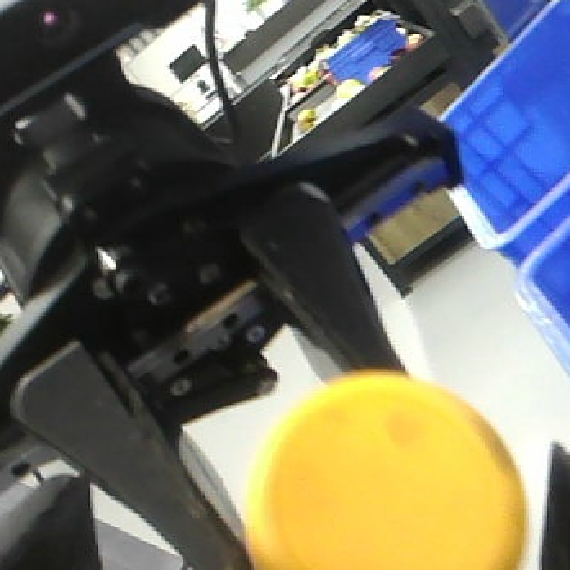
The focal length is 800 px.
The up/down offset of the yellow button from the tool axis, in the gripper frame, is 1 cm up.
